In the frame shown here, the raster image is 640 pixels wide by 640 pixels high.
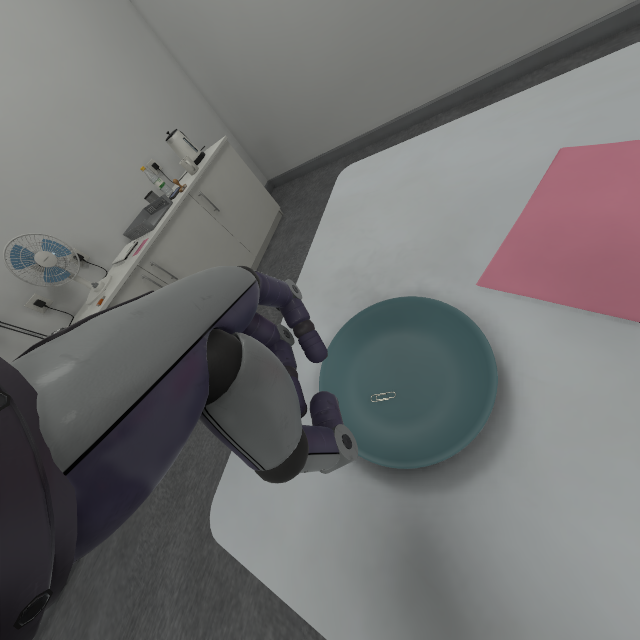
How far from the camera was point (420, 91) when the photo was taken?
179.6 centimetres

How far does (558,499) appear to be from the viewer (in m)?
0.177

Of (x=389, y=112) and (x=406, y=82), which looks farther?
(x=389, y=112)

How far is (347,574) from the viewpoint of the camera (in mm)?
219

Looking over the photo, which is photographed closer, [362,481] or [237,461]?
[362,481]

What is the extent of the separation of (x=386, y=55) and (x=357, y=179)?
6.169 ft

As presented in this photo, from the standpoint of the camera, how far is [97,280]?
1645mm

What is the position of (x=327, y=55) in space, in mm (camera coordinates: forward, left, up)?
(1766, -52, 1816)

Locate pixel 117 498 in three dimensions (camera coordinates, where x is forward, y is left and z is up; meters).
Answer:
(0.049, 0.039, -0.034)

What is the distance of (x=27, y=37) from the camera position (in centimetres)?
141.8

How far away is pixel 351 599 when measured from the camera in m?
0.209

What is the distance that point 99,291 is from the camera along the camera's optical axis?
1.438 metres

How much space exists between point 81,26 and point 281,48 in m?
1.232

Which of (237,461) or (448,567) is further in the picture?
(237,461)

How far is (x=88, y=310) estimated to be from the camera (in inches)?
56.13

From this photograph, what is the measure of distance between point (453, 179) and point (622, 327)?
0.284 metres

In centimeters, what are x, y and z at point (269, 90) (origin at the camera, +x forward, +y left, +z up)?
(205.2, 40.3, 183.1)

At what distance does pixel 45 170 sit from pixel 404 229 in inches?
83.87

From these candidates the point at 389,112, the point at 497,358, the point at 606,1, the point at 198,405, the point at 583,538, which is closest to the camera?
the point at 198,405

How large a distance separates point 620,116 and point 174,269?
1.813m

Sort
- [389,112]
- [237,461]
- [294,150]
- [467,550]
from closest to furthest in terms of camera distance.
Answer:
[467,550] < [237,461] < [389,112] < [294,150]

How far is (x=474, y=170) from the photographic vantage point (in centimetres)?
37.0

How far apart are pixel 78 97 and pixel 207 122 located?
921 mm
